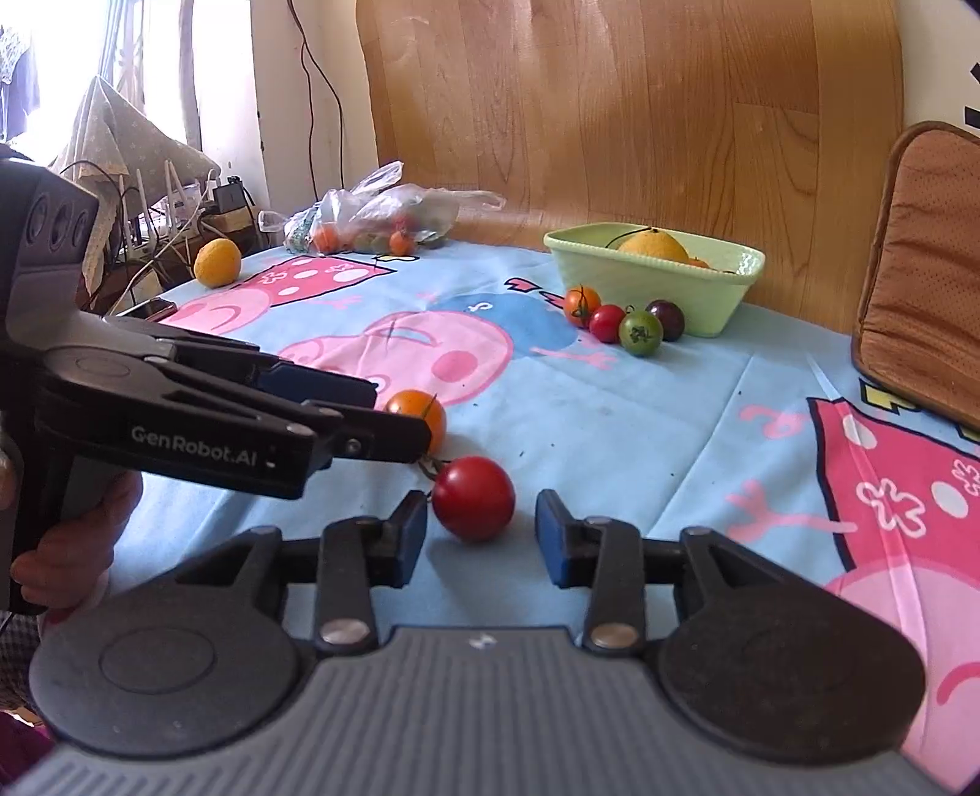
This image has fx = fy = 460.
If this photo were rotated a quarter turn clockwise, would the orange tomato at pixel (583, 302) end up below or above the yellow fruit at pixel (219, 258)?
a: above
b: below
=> b: below
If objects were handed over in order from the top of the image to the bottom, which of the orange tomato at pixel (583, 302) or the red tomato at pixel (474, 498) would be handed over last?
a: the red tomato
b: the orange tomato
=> a: the red tomato
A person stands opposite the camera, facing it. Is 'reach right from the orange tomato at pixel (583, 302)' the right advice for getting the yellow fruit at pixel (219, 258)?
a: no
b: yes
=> b: yes
